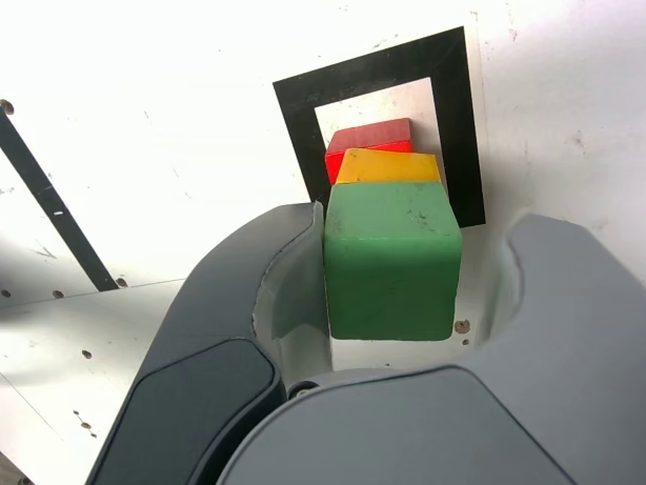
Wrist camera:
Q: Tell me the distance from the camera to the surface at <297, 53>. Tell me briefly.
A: Maybe 21 centimetres.
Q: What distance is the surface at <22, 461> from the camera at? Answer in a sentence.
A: I'd say 49 centimetres.
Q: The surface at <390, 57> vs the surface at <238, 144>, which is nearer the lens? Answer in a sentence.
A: The surface at <390, 57> is nearer the lens.
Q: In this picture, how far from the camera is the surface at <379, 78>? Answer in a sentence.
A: I'd estimate 21 centimetres.
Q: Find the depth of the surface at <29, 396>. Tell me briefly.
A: Looks like 41 centimetres.
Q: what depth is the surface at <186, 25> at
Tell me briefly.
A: Roughly 21 centimetres.
